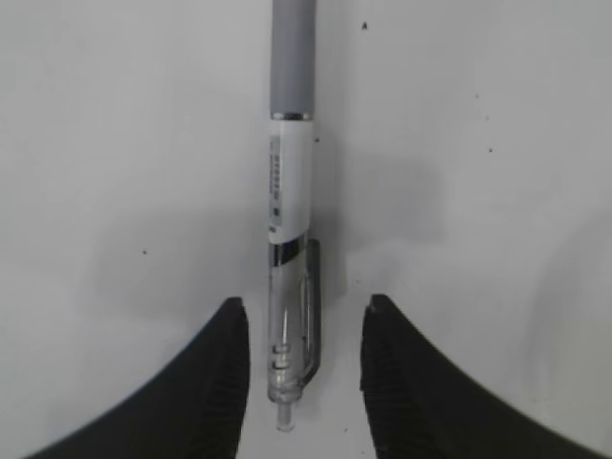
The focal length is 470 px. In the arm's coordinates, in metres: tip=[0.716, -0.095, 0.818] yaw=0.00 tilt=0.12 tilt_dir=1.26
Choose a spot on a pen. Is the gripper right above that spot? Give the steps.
Pen: pixel (289, 240)
Where the gripper would land: (300, 288)
Gap right in the picture ~ -0.003 m
Gap up in the picture ~ 0.014 m
Picture right, in the arm's axes = (cos(yaw), sin(yaw)) = (cos(0.00), sin(0.00)) = (1.000, 0.000)
Picture up, in the arm's axes = (-sin(yaw), cos(yaw)) = (0.000, 1.000)
Move = gap right * picture right + gap up * picture up = -0.003 * (1.000, 0.000) + 0.014 * (0.000, 1.000) = (-0.003, 0.014) m
Goal = tip + move = (0.716, -0.095) + (-0.003, 0.014) = (0.713, -0.081) m
Distance to move = sqrt((-0.003)**2 + 0.014**2) = 0.014 m
Lined up (within 0.02 m)? 0.014 < 0.02, so yes
